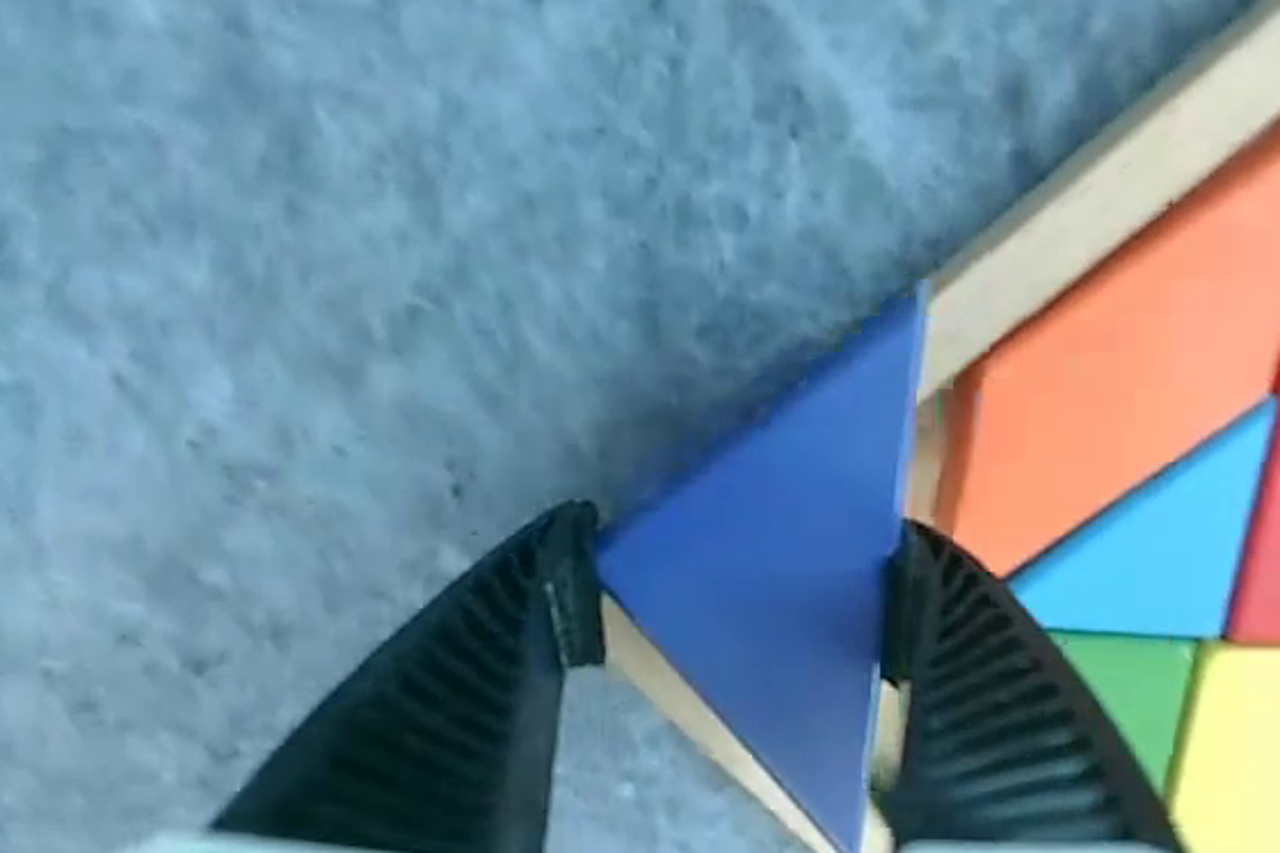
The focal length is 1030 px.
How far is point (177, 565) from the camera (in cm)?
13.8
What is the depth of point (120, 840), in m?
0.150
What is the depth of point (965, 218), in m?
0.127
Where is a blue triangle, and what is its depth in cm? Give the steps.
Location: (750, 570)
Endpoints: (609, 540), (883, 575)
Apparent size = √((883 - 609)² + (575 - 540)²) = 276 px
True size ≈ 3.1 cm
Distance = focal length · true size / apparent size = 1030 · 3.1 / 276 = 11.6 cm
